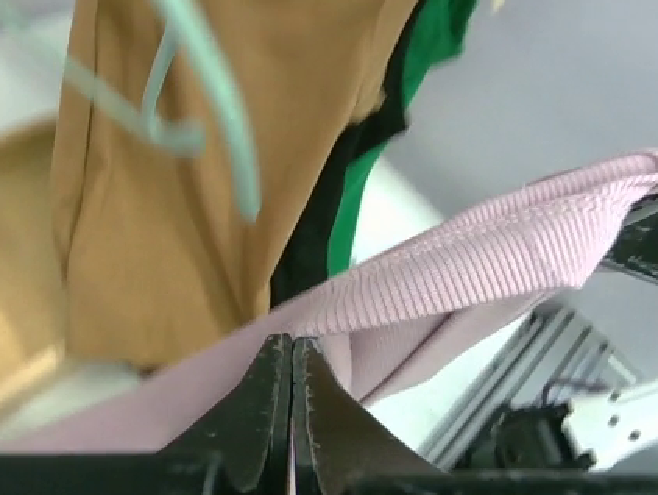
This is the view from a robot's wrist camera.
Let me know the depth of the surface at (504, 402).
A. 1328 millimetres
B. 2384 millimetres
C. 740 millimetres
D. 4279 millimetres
C. 740 millimetres
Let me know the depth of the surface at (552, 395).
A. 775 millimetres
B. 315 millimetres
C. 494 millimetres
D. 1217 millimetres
A. 775 millimetres
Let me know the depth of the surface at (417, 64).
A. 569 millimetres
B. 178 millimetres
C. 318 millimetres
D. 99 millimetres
A. 569 millimetres
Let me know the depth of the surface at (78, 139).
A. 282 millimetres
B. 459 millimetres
B. 459 millimetres
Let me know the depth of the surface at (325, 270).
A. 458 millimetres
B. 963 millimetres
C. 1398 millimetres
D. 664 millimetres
D. 664 millimetres
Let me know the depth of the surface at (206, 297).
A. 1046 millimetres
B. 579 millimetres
B. 579 millimetres
